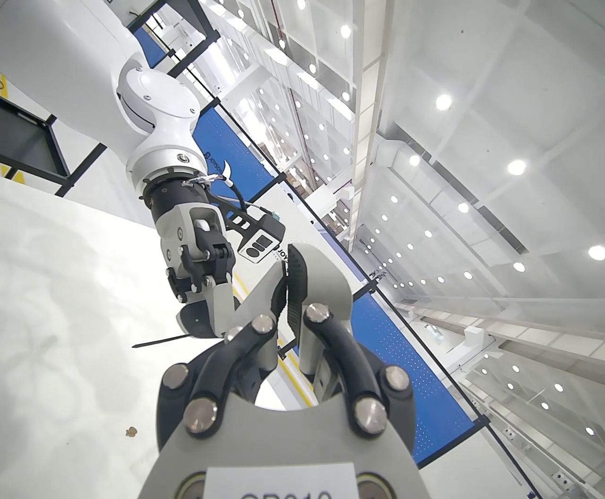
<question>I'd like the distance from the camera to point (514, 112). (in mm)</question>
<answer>2825</answer>
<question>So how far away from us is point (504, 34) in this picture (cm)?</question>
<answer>232.4</answer>
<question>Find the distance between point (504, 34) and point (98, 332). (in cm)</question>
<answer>415.2</answer>
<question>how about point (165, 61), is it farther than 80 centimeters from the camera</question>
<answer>Yep.</answer>
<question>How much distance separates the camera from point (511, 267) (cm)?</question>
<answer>444.7</answer>
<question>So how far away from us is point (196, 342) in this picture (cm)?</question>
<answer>46.0</answer>
